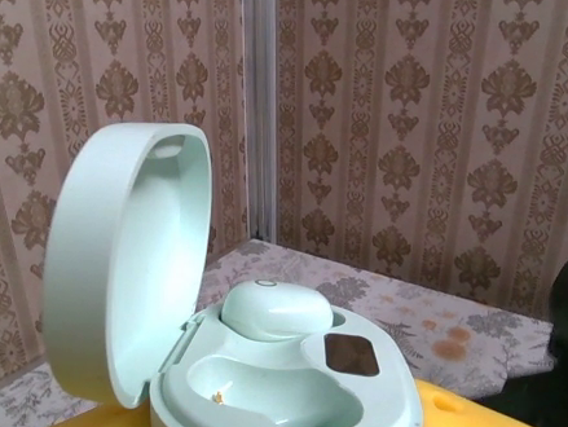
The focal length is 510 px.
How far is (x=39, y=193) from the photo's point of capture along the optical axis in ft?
1.941

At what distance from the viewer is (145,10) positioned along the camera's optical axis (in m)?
0.667

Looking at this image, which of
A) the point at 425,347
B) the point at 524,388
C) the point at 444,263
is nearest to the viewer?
the point at 524,388

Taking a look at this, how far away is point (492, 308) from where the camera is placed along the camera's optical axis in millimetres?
708

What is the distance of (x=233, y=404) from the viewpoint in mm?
74

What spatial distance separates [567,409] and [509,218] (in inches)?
22.67

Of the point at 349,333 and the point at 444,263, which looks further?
the point at 444,263

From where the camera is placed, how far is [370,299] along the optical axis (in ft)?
2.405

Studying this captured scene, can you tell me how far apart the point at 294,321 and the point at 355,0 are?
754mm

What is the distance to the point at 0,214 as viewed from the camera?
21.87 inches

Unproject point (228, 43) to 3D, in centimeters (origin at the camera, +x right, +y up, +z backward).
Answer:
(-9.0, 27.4, -81.8)

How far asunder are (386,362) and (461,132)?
2.312 feet

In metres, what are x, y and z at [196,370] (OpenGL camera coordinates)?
(-0.013, -0.023, -0.072)

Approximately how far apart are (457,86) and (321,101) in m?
0.220

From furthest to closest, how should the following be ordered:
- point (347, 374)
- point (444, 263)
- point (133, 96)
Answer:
point (444, 263)
point (133, 96)
point (347, 374)

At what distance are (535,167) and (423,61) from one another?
0.213 metres

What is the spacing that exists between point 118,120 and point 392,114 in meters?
0.402

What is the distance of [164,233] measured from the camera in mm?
95

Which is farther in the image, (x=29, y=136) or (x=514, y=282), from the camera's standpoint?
(x=514, y=282)

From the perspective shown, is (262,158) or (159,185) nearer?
(159,185)

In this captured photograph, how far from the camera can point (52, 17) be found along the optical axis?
563 millimetres

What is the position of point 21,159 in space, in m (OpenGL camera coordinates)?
(-0.298, 0.061, -0.564)

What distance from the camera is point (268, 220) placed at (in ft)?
3.162
